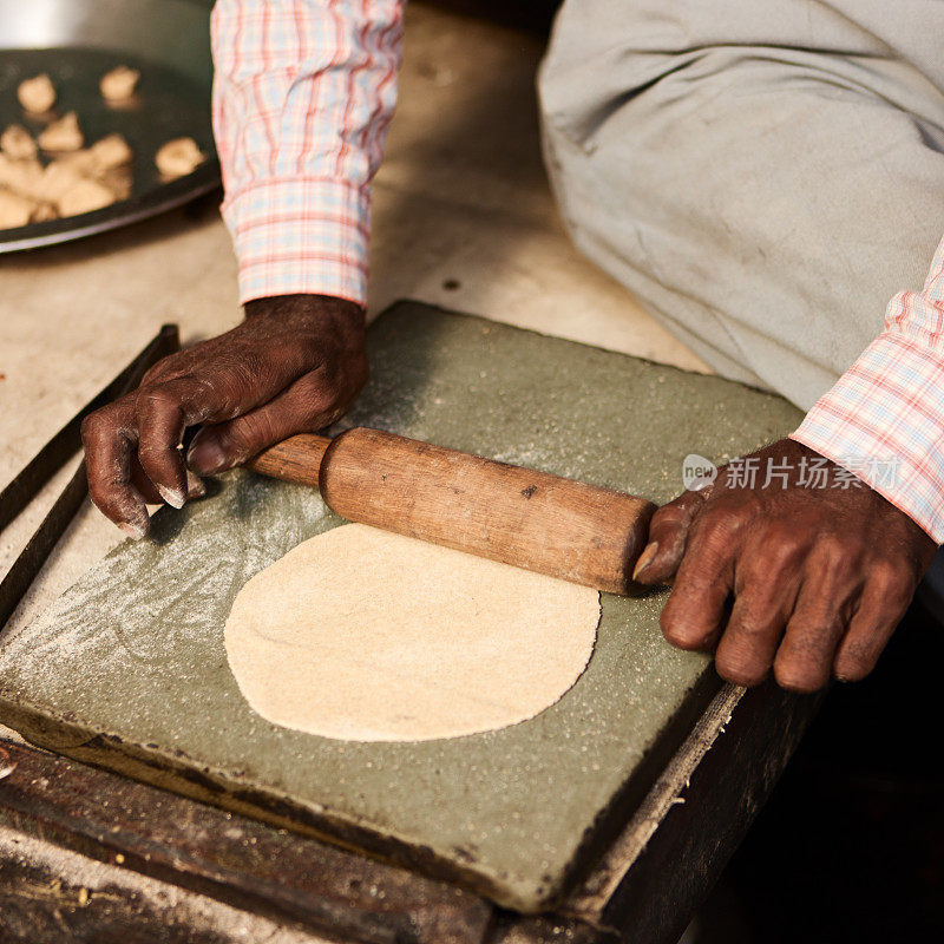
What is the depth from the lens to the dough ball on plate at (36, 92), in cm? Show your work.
Edge pixels: (29, 78), (44, 114)
Actual span across the view ≈ 10.6 cm
Apparent span = √((44 − 29)² + (114 − 78)²) = 39 px
Focal length ≈ 1020 px
Depth = focal length × actual span ÷ apparent span = 1020 × 10.6 ÷ 39 = 277.2 cm
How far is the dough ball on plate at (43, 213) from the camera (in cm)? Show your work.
Edge pixels: (31, 215), (59, 215)
Actual span across the view ≈ 6.5 cm
Apparent span = 59 − 31 = 28 px
Depth = focal length × actual span ÷ apparent span = 1020 × 6.5 ÷ 28 = 236.8 cm
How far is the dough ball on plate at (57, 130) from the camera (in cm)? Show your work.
Edge pixels: (37, 138), (83, 138)
Actual span across the view ≈ 12.2 cm
Apparent span = 83 − 37 = 46 px
Depth = focal length × actual span ÷ apparent span = 1020 × 12.2 ÷ 46 = 270.5 cm
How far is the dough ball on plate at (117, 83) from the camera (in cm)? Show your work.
Edge pixels: (100, 82), (137, 82)
Actual span across the view ≈ 10.7 cm
Apparent span = 137 − 100 = 37 px
Depth = focal length × actual span ÷ apparent span = 1020 × 10.7 ÷ 37 = 295.0 cm
